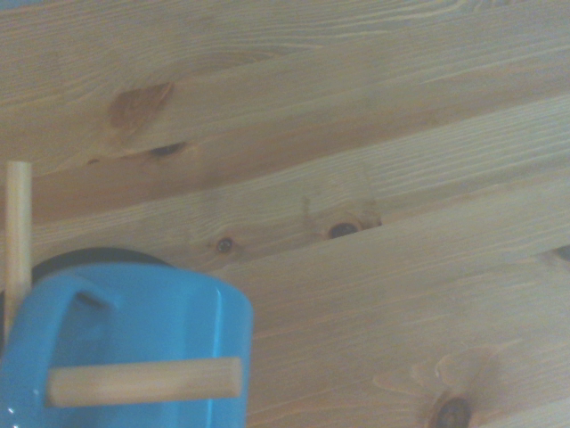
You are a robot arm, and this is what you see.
Input: I'd like the distance from the camera to the surface at (66,229). I need it in centimetres. No need to be exact.
Output: 36
Input: Estimate depth: the surface at (313,106). I need it in centimetres. No need to be exact.
Output: 39
Input: Looking at this photo, what's the depth of the surface at (44,260)? I need it in centimetres. No need to be exact.
Output: 35
Input: Please report the distance between the lens and the surface at (49,218). I need it in centimetres. No need to be exact.
Output: 36
Input: Work out how far the surface at (233,138) is from the camera's viewpoint. I need it in centimetres. No need to be exact.
Output: 38
Input: quick q: the surface at (518,87) under 17 cm from the cam?
Output: no
Input: Could you work out the distance between the surface at (313,106) and the surface at (79,28)? I need it in centimetres. No need to be exact.
Output: 18
